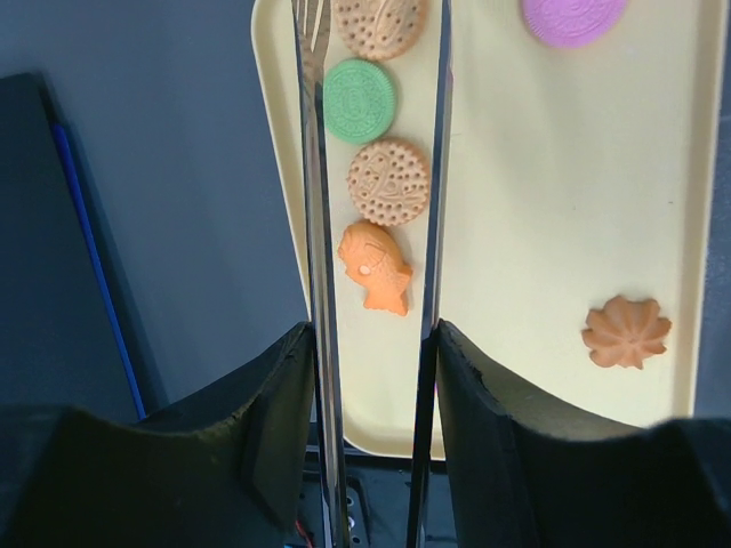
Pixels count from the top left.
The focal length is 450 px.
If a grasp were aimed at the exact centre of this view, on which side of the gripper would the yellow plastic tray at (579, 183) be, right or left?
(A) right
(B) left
(A) right
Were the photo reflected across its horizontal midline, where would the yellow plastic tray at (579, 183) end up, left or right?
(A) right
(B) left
(A) right
